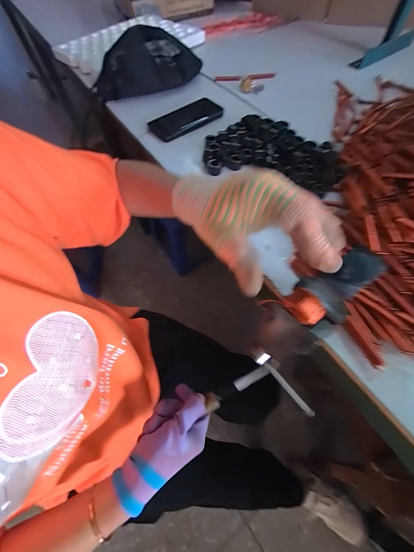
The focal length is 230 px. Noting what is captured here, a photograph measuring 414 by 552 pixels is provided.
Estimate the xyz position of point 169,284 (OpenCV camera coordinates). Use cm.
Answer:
(-18.5, 4.4, 112.7)

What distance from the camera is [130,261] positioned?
114.3cm

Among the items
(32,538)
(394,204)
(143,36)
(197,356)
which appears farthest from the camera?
(143,36)

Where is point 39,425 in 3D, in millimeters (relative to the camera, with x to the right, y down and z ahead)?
(-136, 122, 187)

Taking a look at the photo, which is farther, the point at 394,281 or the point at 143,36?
the point at 143,36

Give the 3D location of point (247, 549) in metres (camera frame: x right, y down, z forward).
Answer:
(0.123, 0.827, 0.691)

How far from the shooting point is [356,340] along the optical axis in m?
0.265

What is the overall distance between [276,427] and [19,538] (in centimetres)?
79.0

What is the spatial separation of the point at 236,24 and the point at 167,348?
113.2 centimetres

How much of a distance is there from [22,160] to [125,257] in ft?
3.163

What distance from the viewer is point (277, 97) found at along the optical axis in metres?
0.789

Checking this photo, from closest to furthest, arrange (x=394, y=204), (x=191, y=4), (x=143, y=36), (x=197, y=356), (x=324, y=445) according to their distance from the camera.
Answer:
(x=394, y=204) → (x=197, y=356) → (x=143, y=36) → (x=324, y=445) → (x=191, y=4)

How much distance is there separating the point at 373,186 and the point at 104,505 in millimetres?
550

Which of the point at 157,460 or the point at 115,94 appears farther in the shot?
the point at 115,94

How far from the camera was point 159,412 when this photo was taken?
31.2cm

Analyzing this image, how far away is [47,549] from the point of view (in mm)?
234

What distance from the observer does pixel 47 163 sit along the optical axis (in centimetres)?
23.2

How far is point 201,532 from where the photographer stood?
723 mm

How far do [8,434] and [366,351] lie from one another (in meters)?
0.339

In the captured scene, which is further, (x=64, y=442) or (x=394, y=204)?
(x=394, y=204)

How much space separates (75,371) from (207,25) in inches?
47.00

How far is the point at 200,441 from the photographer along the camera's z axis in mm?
292

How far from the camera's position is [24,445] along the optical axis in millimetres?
176
